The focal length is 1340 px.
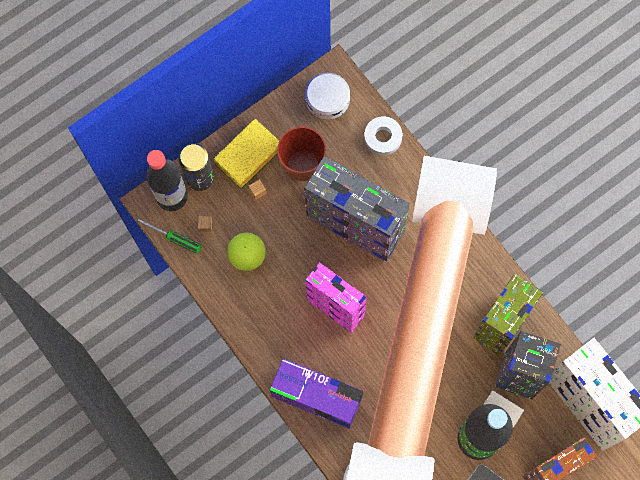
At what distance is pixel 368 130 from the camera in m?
2.536

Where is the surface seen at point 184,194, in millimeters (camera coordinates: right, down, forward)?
(-252, -85, 2486)

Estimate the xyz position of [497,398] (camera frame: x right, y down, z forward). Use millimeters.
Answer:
(315, 282, 2379)

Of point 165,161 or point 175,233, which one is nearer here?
point 165,161

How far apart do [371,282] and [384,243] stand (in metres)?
0.136

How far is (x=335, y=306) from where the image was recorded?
2.332m

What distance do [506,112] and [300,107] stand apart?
95.8 cm

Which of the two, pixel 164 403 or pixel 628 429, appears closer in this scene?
pixel 628 429

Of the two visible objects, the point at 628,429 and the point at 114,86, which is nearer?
the point at 628,429

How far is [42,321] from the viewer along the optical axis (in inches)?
99.25

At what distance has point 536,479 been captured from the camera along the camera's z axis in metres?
2.276

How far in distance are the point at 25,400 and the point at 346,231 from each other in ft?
3.779

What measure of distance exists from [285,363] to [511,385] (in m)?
0.400

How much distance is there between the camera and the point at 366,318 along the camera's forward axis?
8.087 ft

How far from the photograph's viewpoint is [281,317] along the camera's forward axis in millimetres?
2467

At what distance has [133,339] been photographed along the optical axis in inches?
127.80

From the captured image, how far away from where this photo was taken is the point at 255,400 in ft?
10.515
